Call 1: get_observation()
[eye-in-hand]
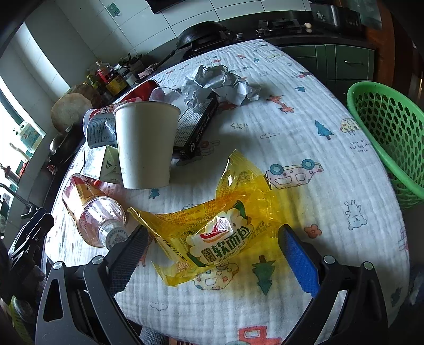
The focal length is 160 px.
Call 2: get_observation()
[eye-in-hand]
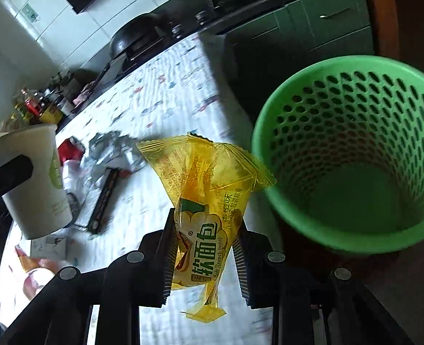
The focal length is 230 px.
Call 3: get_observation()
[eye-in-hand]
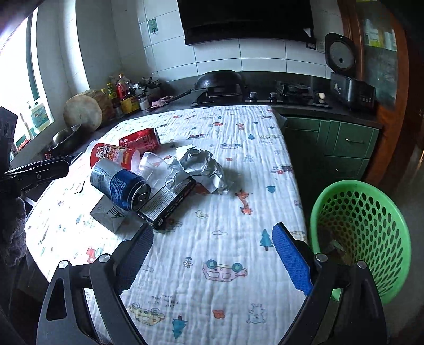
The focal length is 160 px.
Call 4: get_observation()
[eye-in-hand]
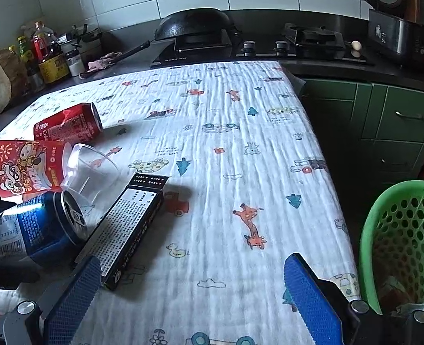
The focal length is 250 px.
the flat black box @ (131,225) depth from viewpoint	208 millimetres
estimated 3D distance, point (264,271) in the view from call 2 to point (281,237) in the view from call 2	135 millimetres
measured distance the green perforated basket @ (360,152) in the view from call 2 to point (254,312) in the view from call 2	364 millimetres
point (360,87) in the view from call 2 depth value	275 millimetres
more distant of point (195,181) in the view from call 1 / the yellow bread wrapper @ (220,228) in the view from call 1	point (195,181) in the view from call 1
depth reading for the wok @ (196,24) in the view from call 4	771 millimetres
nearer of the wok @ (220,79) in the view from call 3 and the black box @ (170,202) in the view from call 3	the black box
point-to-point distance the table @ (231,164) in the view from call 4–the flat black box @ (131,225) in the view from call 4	137 millimetres
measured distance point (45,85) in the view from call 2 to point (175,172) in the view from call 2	1547 millimetres
